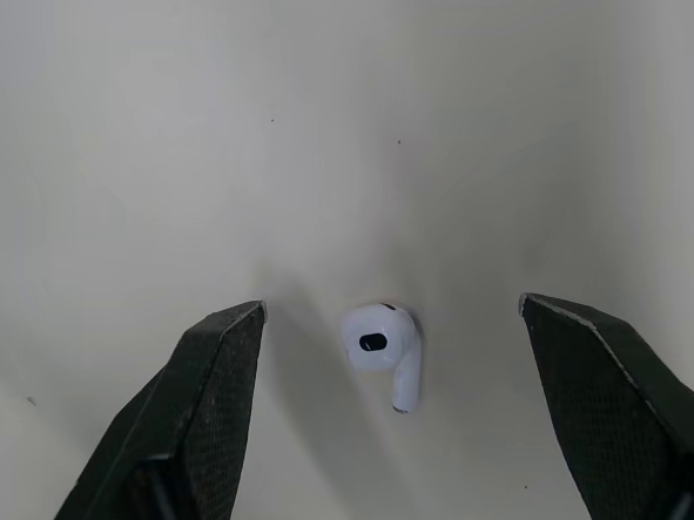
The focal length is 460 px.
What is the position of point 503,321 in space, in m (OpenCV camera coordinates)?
(0.036, 0.014, 0.105)

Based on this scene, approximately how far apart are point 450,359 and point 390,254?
3.0 centimetres

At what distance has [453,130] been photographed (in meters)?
0.093

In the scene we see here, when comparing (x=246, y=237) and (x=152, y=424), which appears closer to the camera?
(x=152, y=424)

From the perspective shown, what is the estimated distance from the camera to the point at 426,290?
0.341 feet

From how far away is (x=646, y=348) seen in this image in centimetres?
6.9

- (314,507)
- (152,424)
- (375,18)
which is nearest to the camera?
(152,424)

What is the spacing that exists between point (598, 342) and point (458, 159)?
4.5 centimetres

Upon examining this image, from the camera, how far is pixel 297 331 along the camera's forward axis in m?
0.108

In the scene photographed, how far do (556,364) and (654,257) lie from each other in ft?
0.134

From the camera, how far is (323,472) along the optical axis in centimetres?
12.1

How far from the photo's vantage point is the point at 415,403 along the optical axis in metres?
0.111

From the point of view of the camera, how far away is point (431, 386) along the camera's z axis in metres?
0.111

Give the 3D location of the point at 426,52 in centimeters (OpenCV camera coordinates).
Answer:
(1.6, -4.0, 8.8)

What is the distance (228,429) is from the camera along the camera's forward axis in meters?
0.075

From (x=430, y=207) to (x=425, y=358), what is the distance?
0.120 ft

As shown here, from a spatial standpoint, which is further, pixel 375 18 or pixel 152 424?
pixel 375 18

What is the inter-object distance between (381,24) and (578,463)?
3.44 inches

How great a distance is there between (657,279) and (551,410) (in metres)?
0.043

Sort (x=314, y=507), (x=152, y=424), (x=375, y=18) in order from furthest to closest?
1. (x=314, y=507)
2. (x=375, y=18)
3. (x=152, y=424)

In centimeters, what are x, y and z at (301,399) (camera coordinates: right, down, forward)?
(-1.1, 3.5, 11.4)

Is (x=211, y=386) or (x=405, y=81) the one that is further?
(x=405, y=81)

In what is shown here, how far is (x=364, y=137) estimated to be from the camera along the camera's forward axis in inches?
3.71
